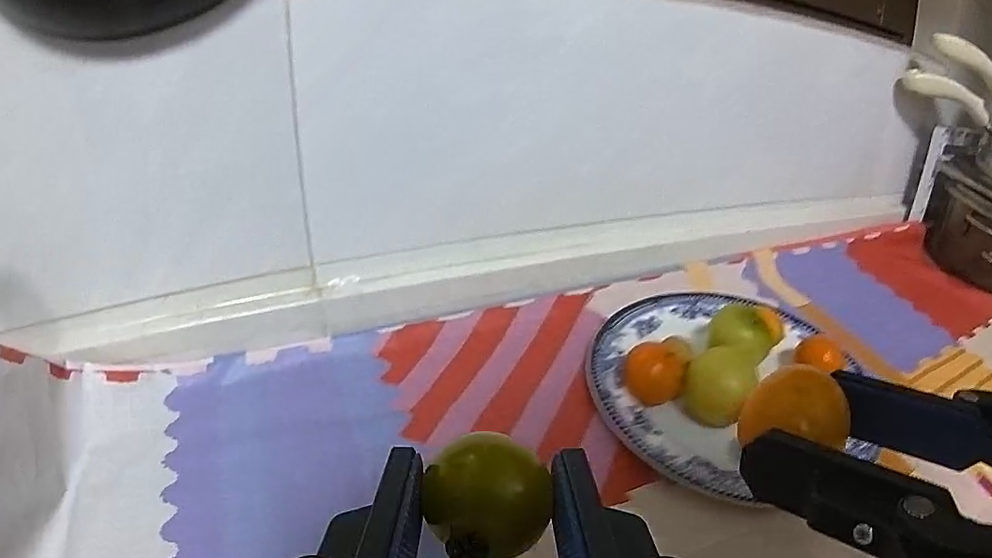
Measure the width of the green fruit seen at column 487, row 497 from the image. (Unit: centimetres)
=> The green fruit seen at column 487, row 497: about 2.7cm.
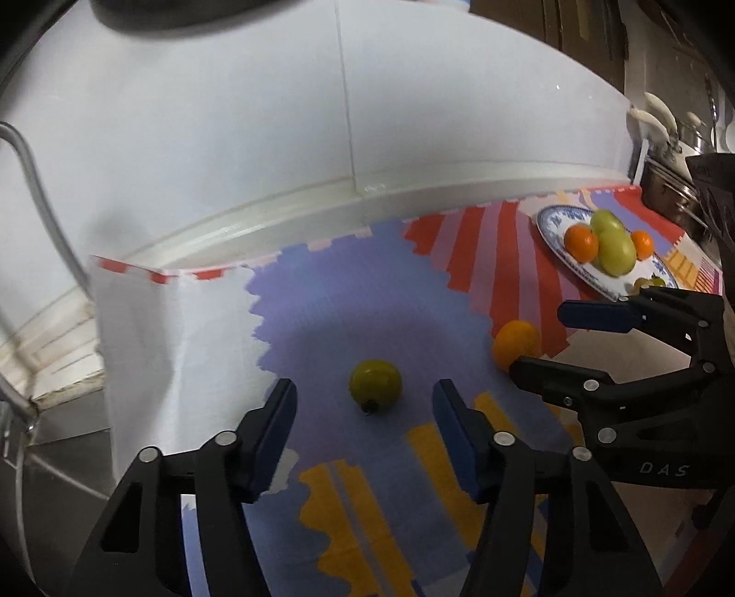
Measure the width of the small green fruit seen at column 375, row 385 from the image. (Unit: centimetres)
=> The small green fruit seen at column 375, row 385: about 2.8cm.
